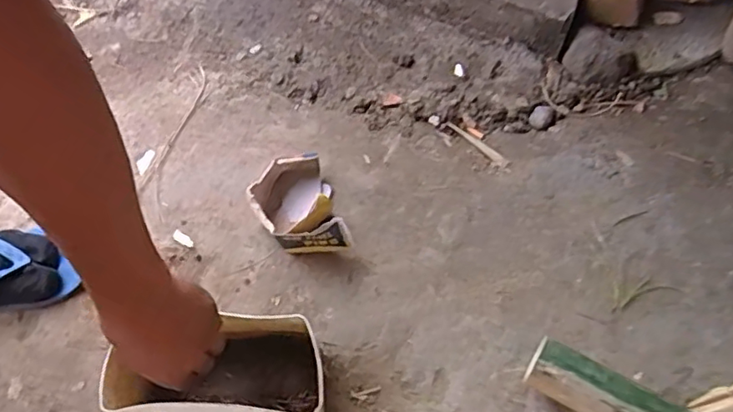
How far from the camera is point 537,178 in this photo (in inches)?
31.15

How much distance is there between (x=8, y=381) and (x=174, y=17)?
24.10 inches

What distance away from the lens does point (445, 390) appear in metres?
0.618

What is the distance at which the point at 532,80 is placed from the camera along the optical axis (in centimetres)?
90.2

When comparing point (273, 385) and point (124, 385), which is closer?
point (124, 385)

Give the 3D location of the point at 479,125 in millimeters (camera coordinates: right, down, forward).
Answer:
(171, -122, 863)

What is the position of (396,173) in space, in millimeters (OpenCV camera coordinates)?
(40, -45, 780)

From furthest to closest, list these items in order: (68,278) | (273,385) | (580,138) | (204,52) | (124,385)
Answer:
(204,52), (580,138), (68,278), (273,385), (124,385)

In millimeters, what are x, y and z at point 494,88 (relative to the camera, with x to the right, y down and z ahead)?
(201, -184, 896)

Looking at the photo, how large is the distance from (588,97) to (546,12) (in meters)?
0.147

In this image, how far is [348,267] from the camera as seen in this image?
70.1 cm

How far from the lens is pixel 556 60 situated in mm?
912

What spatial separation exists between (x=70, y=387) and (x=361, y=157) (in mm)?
445

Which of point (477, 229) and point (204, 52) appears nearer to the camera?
point (477, 229)

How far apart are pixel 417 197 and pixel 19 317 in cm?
50.6

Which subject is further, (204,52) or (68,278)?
(204,52)

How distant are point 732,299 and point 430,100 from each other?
1.561 ft

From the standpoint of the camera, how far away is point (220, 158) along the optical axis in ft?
2.624

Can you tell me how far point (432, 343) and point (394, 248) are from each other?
130 millimetres

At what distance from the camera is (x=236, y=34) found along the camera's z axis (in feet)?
3.069

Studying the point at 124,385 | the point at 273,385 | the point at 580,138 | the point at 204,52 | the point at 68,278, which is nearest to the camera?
the point at 124,385

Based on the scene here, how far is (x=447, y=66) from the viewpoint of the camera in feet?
2.979

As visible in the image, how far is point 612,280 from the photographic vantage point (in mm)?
698
